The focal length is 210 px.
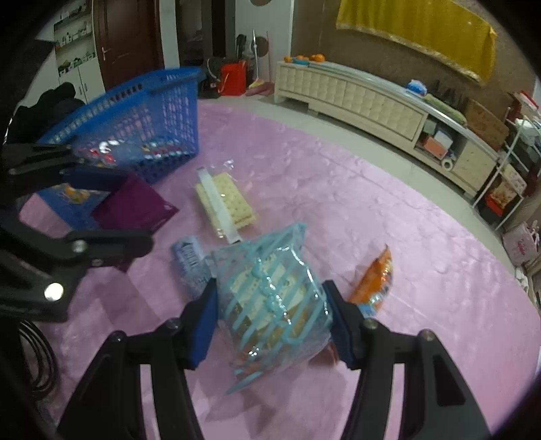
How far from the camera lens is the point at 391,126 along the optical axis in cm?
105.6

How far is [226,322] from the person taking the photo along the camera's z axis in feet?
0.314

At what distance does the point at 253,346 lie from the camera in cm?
8.7

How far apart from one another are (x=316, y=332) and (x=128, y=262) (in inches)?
4.09

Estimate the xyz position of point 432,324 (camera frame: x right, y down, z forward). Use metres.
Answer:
(0.165, 0.097, 0.148)

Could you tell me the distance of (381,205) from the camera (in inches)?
9.35

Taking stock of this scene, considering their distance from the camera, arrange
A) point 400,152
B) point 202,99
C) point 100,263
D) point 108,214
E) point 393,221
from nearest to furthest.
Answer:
point 100,263 < point 108,214 < point 393,221 < point 400,152 < point 202,99

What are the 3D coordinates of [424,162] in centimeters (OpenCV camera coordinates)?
(101.7, -45.0, 104.2)

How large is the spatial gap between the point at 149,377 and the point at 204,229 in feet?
0.515

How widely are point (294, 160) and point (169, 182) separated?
0.577ft

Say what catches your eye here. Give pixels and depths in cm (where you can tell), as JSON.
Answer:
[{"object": "purple packet", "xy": [150, 206], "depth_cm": 11.6}, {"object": "small blue-and-white packet", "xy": [189, 264]}, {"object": "orange packet", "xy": [375, 277], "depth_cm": 15.3}, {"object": "blue mesh basket", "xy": [162, 112]}]

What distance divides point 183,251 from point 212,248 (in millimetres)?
32

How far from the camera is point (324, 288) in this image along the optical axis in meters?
0.102

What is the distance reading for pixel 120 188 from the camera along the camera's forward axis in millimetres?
119

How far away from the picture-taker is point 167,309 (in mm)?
157

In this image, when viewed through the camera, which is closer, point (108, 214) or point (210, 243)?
point (108, 214)

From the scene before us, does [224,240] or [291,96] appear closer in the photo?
[224,240]

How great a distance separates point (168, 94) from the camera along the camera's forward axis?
0.547ft
